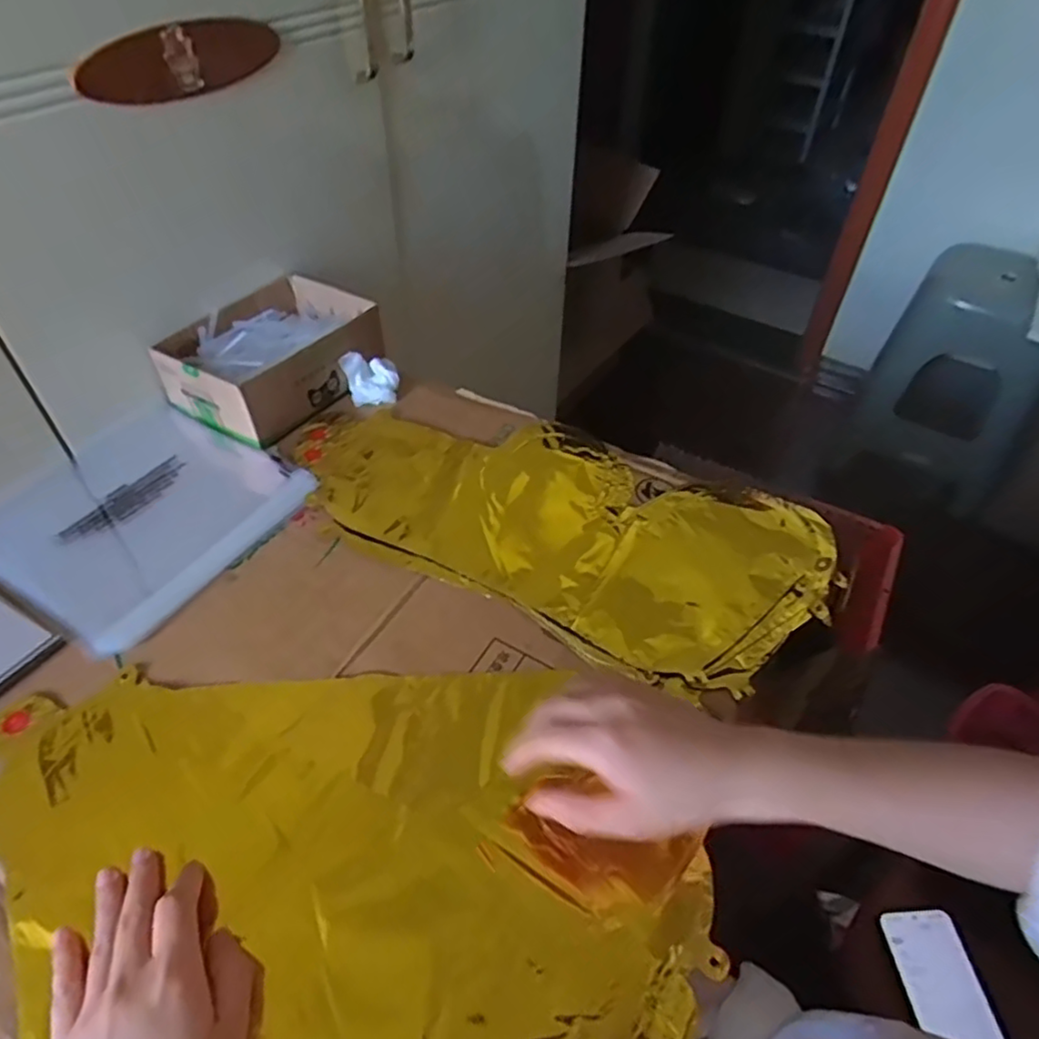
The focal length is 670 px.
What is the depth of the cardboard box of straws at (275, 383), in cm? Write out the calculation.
Edges: (176, 408), (376, 304)
Actual size ≈ 22.3 cm
Size in the image = sqrt((376 - 176)^2 + (408 - 304)^2) = 225 px
Depth = focal length * actual size / size in the image = 670 * 22.3 / 225 = 66.4 cm
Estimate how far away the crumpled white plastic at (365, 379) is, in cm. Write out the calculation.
Edges: (345, 379), (400, 379)
Actual size ≈ 5.4 cm
Size in the image = 400 - 345 = 55 px
Depth = focal length * actual size / size in the image = 670 * 5.4 / 55 = 65.8 cm
